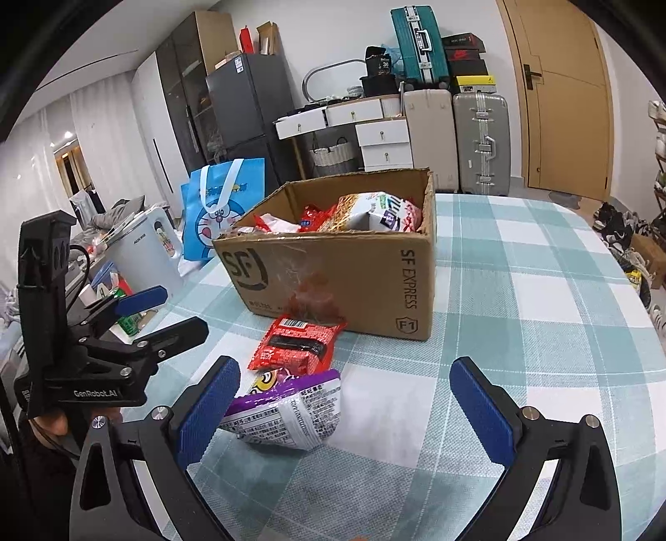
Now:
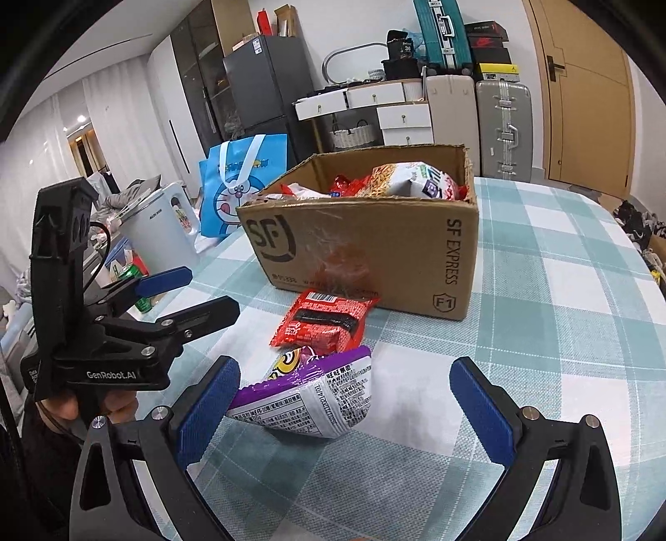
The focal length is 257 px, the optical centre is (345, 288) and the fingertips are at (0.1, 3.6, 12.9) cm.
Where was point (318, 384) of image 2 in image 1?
[294, 399]
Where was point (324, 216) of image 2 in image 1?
[290, 250]
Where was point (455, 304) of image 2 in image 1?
[417, 326]
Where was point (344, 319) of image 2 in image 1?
[312, 344]
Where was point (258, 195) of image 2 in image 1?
[233, 226]
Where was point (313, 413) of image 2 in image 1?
[289, 424]
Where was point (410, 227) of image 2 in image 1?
[367, 259]
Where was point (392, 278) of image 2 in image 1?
[357, 304]
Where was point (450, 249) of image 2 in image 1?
[406, 276]
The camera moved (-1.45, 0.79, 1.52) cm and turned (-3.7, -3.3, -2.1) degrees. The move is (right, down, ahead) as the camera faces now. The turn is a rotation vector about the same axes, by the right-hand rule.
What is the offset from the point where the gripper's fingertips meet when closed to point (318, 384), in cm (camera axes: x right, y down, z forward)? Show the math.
Same point in image 1: (294, 399)
Lens distortion: too large to triangulate
Depth ~ 11.8 cm
Right of the camera ~ -1.3 cm
Down from the camera ~ 4.7 cm
Offset = (right, down, depth) - fingertips = (-1.3, 4.7, 11.8) - (0.1, 3.6, 12.9) = (-1.4, 1.1, -1.1) cm
Would the fingertips close on that exact spot? yes
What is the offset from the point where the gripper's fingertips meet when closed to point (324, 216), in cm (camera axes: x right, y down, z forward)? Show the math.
Same point in image 1: (290, 250)
Lens distortion: small
With the camera's turn undone = (290, 250) rotated by (3.7, 3.3, 2.1) degrees = (306, 232)
Shift in x = 306 - 324 = -18 px
Pixels from centre = 306 - 345 = -39 px
Depth = (focal length * move right - pixels from centre * move ahead) / shift = (257 * (-1.45) - (-39) * 1.52) / (-18) = (-372.65 - (-59.28)) / (-18) = -313.37 / (-18) = 17.4 cm
Right of the camera = (x - centre x) * depth / focal length = (324 - 345) * 17.4 / 257 = -1.4 cm
Down from the camera = (y - centre y) * depth / focal length = (216 - 288) * 17.4 / 257 = -4.9 cm
Offset = (right, down, depth) - fingertips = (-1.4, -4.9, 17.4) - (0.1, 3.6, 12.9) = (-1.5, -8.5, 4.5) cm
Would the fingertips close on that exact spot? no
